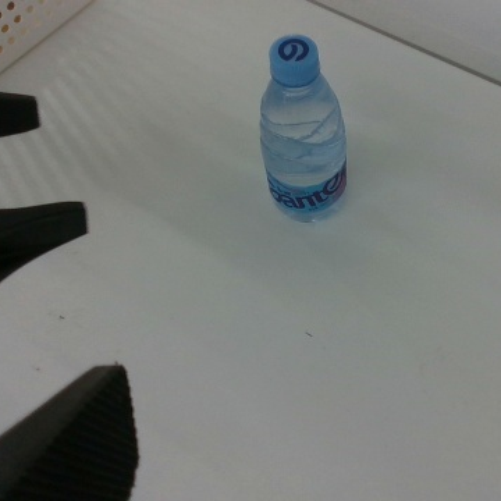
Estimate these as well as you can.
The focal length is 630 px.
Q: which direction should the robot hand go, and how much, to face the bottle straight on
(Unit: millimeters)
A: 15 millimeters left / 3 millimeters up.
